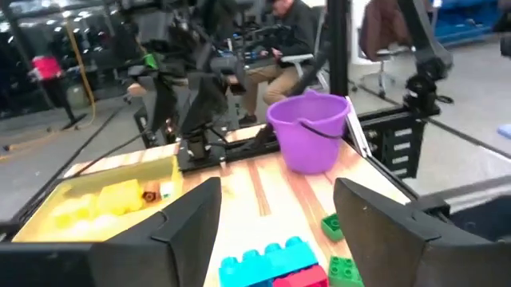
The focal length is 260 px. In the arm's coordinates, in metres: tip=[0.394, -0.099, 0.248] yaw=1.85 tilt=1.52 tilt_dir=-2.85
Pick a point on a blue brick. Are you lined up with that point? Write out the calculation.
Blue brick: at (267, 261)
Going straight down, the gripper lands: below the picture
Error right in the picture ≈ -0.031 m
Error up in the picture ≈ 0.160 m
Picture right, in the arm's axes = (cos(yaw), sin(yaw)) = (cos(1.85), sin(1.85)) = (-0.276, 0.961)
Picture up, in the arm's axes = (-sin(yaw), cos(yaw)) = (-0.961, -0.276)
Move = error right * picture right + error up * picture up = -0.031 * (-0.276, 0.961) + 0.160 * (-0.961, -0.276) = (-0.145, -0.074) m
New position = tip + move = (0.394, -0.099) + (-0.145, -0.074) = (0.249, -0.173) m
Length of the move = sqrt((-0.145)^2 + (-0.074)^2) = 0.163 m
Lined up (within 0.02 m)? 0.163 >= 0.02, so no
